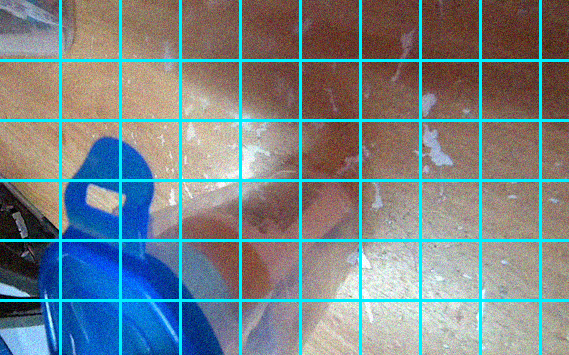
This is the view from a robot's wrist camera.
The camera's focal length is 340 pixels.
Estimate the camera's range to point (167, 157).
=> Looks like 26.0 centimetres.
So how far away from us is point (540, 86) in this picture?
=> 16.7 centimetres or so.
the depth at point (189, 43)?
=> Looks like 23.1 centimetres.
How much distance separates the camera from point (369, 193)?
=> Roughly 20.1 centimetres from the viewpoint.
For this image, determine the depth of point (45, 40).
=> Roughly 26.3 centimetres.
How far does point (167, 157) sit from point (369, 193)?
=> Around 15.0 centimetres, point to point.
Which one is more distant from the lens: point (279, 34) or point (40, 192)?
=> Looks like point (40, 192).
